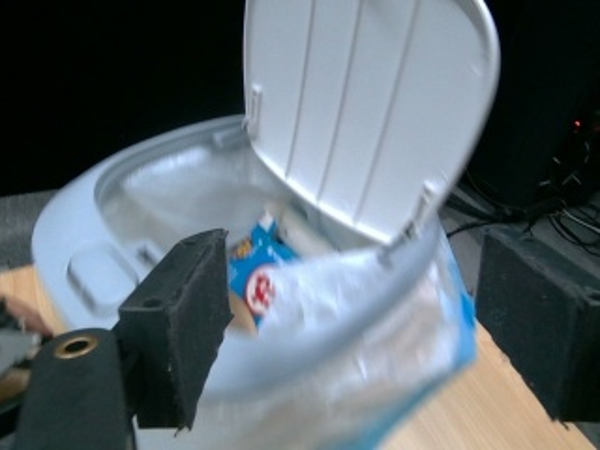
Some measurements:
camera-to-spot at 480,368 distance (inches): 17.2
camera-to-spot at 98,257 distance (inches): 7.5
camera-to-lid near 364,104 distance (inches): 9.1
camera-to-bin near 111,244 distance (inches): 7.7
camera-to-spot at 400,87 distance (inches): 8.2
camera-to-spot at 471,375 distance (inches): 16.9
